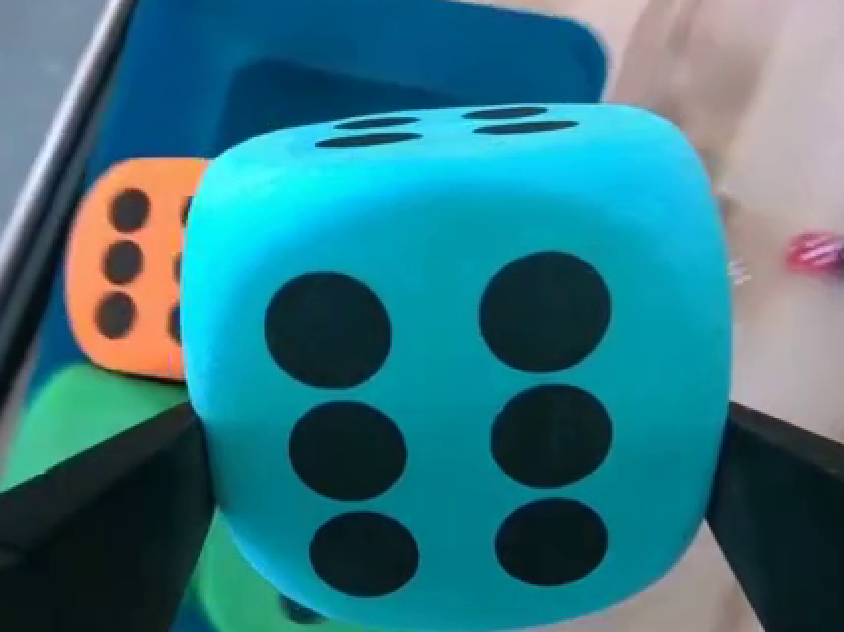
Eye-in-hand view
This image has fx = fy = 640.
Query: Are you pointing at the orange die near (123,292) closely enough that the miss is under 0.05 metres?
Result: No
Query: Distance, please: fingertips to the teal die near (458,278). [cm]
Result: Roughly 3.5 centimetres
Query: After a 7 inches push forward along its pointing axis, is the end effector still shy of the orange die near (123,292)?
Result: No
